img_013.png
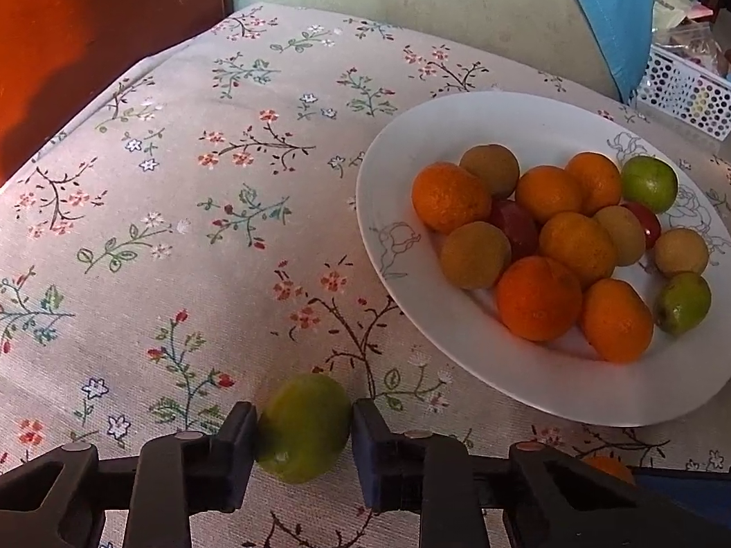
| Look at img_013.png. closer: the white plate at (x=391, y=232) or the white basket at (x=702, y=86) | the white plate |
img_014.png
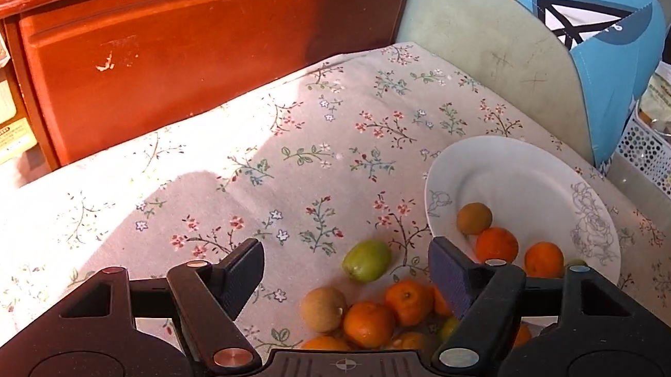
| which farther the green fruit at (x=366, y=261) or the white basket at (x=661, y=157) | the white basket |
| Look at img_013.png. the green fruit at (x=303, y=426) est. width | 1.1 inches |
